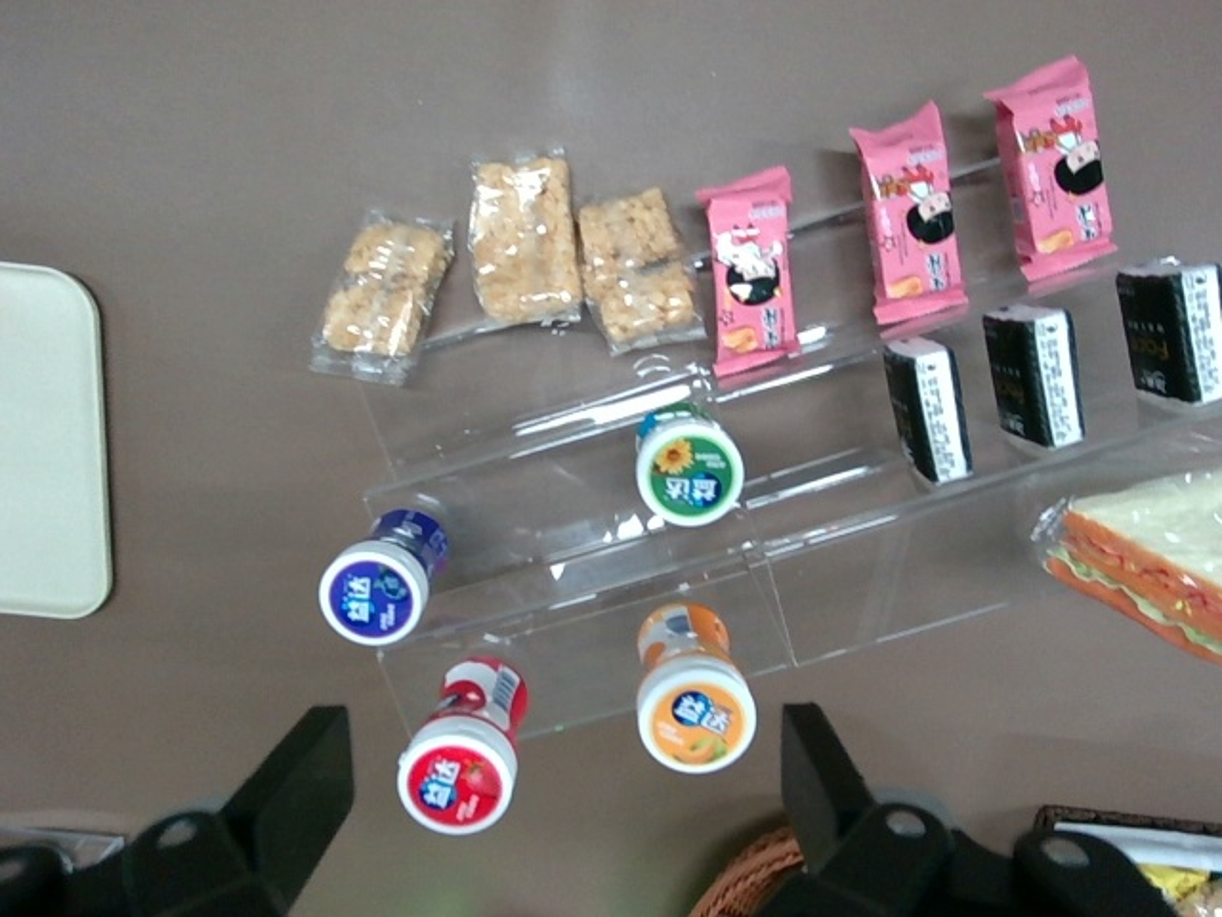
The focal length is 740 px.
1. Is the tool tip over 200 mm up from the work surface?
Yes
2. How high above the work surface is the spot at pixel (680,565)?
18 mm
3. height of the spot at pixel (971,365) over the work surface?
33 mm
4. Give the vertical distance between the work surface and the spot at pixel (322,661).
0 mm
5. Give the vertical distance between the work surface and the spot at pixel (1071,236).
64 mm
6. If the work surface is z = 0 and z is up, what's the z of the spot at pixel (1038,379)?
141 mm
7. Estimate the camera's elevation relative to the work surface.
539 mm
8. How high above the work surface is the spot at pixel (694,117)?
0 mm
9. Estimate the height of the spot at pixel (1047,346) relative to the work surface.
143 mm
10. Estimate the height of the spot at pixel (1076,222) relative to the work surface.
65 mm
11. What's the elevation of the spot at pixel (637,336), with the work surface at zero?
53 mm
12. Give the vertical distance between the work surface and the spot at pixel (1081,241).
61 mm
